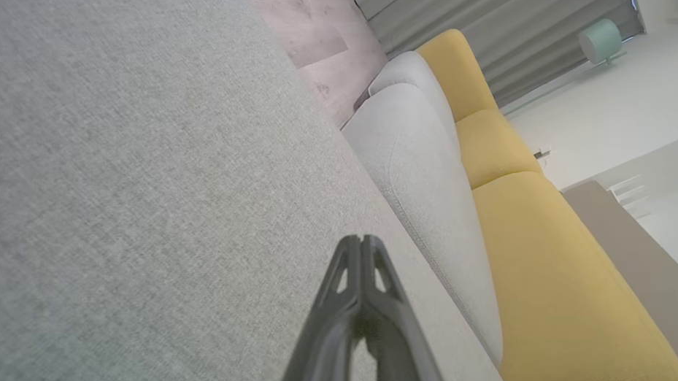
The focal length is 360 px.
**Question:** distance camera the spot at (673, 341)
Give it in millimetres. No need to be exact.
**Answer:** 900

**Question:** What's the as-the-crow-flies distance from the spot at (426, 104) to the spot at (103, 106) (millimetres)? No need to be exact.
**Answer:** 1333

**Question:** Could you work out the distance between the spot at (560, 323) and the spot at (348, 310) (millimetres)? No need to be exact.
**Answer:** 969

